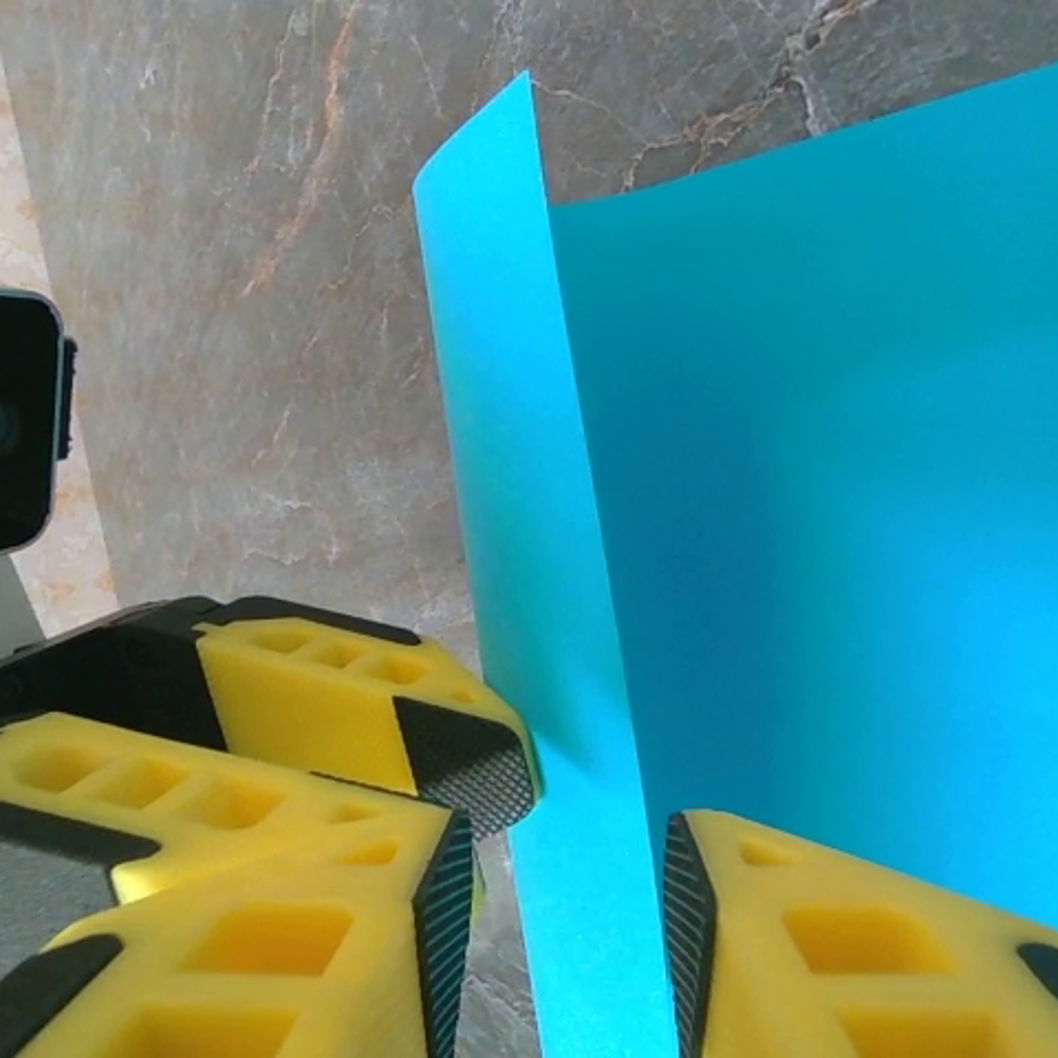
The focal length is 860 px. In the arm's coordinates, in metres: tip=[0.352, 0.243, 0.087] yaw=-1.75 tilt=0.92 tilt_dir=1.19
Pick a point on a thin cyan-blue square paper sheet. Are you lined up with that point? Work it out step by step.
Thin cyan-blue square paper sheet: pixel (774, 402)
Going straight down, the gripper lands at: (904, 674)
Offset right in the picture ≈ -0.026 m
Offset up in the picture ≈ 0.039 m
Picture right, in the arm's axes = (cos(yaw), sin(yaw)) = (cos(-1.75), sin(-1.75)) = (-0.178, -0.984)
Picture up, in the arm's axes = (-sin(yaw), cos(yaw)) = (0.984, -0.178)
Move = offset right × picture right + offset up × picture up = -0.026 × (-0.178, -0.984) + 0.039 × (0.984, -0.178) = (0.043, 0.019) m
Goal = tip + move = (0.352, 0.243) + (0.043, 0.019) = (0.395, 0.262) m
Distance to move = √(0.043² + 0.019²) = 0.047 m
Lined up (within 0.02 m)? 0.047 ≥ 0.02, so no
